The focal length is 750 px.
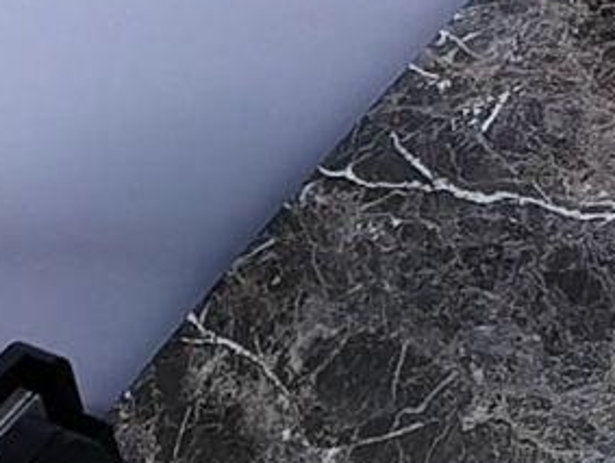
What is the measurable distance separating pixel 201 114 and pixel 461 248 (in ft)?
0.829

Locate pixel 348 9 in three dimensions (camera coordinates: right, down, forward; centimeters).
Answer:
(3.5, -19.2, 62.7)

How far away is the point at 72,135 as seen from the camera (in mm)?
554

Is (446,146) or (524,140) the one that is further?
(446,146)

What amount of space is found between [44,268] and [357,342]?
0.267 metres

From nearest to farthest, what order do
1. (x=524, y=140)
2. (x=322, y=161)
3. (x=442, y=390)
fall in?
(x=442, y=390)
(x=524, y=140)
(x=322, y=161)

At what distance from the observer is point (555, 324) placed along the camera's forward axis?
37.6 centimetres

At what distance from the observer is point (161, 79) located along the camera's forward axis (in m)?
0.574

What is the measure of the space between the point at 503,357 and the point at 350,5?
36.3 cm

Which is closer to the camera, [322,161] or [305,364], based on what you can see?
[305,364]

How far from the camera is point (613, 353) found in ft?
1.127

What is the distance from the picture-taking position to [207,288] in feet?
2.108

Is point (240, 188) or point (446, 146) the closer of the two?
point (446, 146)

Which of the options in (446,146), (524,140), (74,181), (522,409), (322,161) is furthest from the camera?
(322,161)

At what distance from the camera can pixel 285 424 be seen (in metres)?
0.458

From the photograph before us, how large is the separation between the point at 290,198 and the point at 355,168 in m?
0.066

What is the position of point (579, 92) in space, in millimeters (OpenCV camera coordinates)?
(180, -96, 471)

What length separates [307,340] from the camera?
0.494 metres

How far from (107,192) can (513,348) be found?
0.345 metres

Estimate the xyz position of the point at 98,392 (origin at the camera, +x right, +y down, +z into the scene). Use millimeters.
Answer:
(-182, 137, 618)

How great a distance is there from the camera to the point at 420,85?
23.41 inches

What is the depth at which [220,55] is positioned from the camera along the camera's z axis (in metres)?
0.589

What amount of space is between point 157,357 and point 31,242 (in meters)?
0.141
